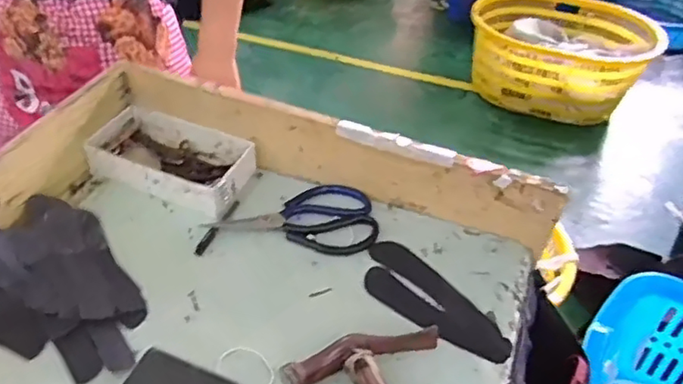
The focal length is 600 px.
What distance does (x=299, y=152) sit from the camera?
2.341 feet

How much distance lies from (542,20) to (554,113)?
338 millimetres

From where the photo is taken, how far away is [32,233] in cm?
58.4

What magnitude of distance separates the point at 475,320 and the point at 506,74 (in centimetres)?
174.8

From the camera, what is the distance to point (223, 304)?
0.587 m

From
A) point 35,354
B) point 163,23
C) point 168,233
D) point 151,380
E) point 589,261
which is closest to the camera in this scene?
point 151,380

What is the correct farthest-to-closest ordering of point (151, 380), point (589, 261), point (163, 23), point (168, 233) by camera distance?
point (589, 261) > point (163, 23) > point (168, 233) > point (151, 380)

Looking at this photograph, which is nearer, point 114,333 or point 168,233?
point 114,333

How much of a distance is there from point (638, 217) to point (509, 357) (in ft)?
4.910

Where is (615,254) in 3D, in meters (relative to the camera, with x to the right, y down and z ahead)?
(0.738, 0.168, 1.704)

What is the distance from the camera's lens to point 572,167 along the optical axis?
197.2 cm

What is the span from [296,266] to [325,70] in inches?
74.09

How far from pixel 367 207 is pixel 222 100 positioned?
8.30 inches

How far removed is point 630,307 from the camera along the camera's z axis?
85.1 centimetres

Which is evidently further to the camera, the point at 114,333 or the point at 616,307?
the point at 616,307

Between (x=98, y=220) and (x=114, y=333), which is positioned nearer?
(x=114, y=333)

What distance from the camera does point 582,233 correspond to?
6.057 ft

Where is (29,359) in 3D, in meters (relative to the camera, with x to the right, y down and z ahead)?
(-0.289, 0.156, 0.534)

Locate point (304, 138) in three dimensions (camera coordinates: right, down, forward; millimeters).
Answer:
(-44, -62, 694)

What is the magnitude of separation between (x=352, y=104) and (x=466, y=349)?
6.412 feet

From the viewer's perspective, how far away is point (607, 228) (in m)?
1.849

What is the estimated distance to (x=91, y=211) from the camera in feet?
2.199

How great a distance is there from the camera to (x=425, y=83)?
2336 mm
